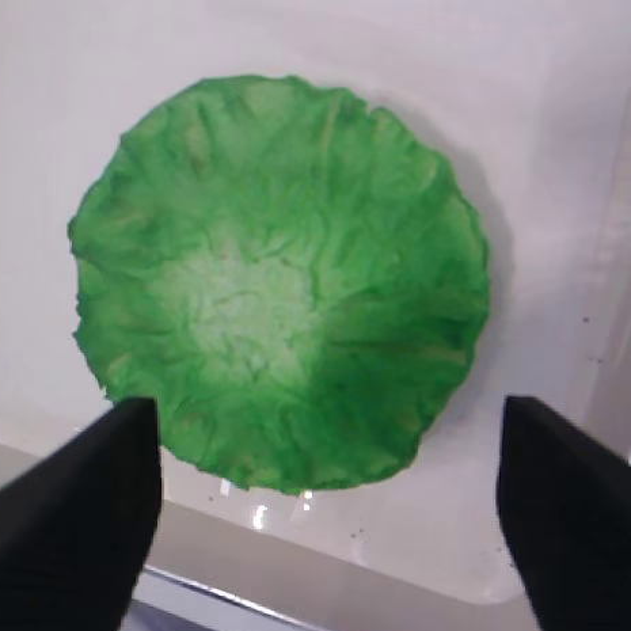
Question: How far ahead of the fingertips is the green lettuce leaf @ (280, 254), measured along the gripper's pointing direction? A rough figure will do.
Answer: around 7cm

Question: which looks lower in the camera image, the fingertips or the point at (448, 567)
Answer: the point at (448, 567)

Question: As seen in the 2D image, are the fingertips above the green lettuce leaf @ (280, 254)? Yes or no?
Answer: no

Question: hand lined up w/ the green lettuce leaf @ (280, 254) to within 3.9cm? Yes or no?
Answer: yes

